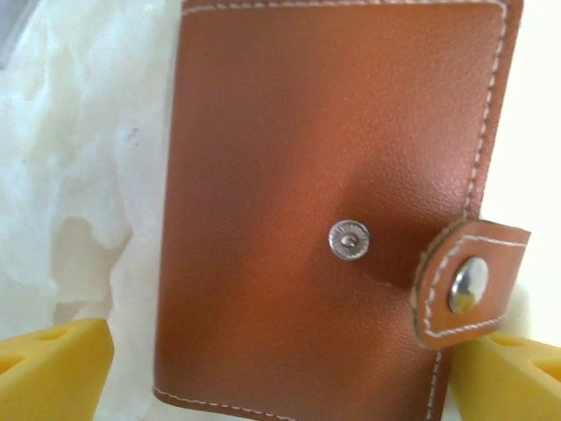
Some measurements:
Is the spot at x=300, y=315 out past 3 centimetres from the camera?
yes
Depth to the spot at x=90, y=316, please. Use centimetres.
It's roughly 11.4 centimetres from the lens.
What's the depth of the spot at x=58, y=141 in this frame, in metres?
0.109 metres, roughly.
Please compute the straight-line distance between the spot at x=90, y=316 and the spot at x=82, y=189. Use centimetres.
The distance is about 4.2 centimetres.
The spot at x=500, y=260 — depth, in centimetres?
Depth: 6.8 centimetres.
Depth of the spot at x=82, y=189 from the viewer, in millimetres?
The depth is 109 millimetres.
